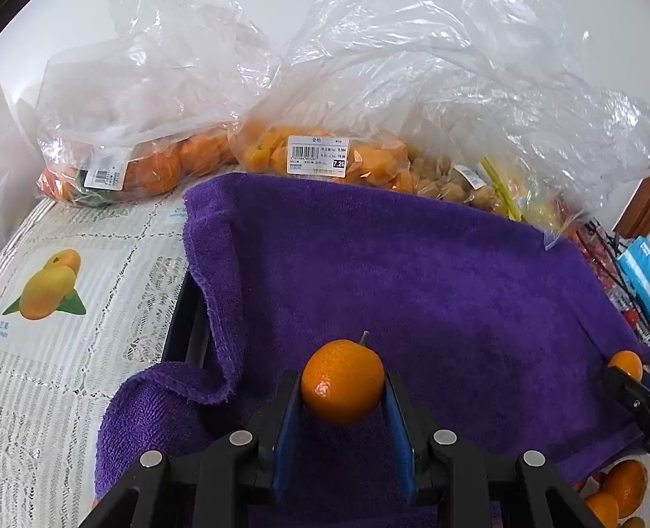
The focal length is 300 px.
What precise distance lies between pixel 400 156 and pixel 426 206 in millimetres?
77

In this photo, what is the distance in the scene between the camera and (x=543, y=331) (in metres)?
0.185

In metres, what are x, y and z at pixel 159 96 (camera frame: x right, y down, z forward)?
(-0.108, -0.113, 0.153)

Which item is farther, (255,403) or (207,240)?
(207,240)

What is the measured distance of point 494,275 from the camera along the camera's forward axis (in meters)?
0.223

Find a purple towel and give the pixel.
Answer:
[421,287]

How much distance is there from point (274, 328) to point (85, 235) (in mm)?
182

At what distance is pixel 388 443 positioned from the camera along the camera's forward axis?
116 millimetres

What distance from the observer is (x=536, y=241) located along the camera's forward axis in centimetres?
23.4

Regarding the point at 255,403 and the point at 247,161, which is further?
the point at 247,161

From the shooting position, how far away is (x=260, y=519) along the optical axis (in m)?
0.067

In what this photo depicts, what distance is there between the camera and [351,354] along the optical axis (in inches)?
4.14

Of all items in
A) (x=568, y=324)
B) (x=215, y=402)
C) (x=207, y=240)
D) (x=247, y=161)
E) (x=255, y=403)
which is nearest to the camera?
(x=215, y=402)

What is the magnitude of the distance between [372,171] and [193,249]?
0.178 m

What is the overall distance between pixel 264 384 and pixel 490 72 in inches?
10.25

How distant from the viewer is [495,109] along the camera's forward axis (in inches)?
7.73

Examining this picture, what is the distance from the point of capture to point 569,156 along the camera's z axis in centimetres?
16.3

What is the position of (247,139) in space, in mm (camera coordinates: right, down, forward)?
(-72, -115, 256)

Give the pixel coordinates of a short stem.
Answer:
[365,338]
